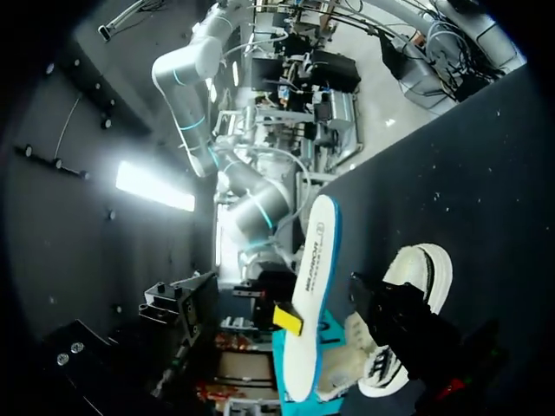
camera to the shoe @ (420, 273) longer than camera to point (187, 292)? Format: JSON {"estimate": true}
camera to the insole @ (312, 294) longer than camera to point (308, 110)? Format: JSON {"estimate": false}
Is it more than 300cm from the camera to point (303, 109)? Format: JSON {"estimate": false}
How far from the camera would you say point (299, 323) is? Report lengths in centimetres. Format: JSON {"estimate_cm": 16.2}
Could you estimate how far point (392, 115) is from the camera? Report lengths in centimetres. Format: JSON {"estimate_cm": 111.4}
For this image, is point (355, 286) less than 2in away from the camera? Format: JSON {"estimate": false}
